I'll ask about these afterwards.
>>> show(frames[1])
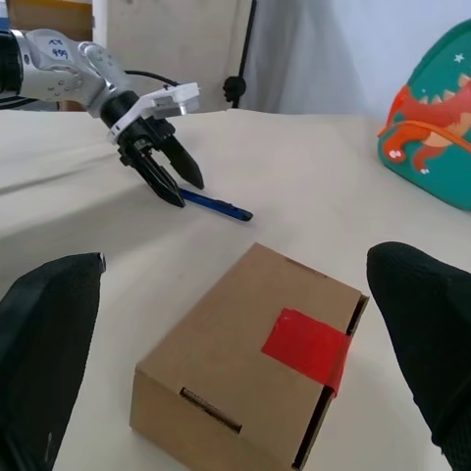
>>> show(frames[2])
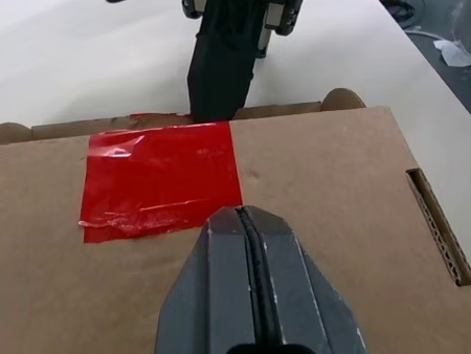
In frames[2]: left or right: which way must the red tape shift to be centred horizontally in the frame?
Right.
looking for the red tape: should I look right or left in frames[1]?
Right.
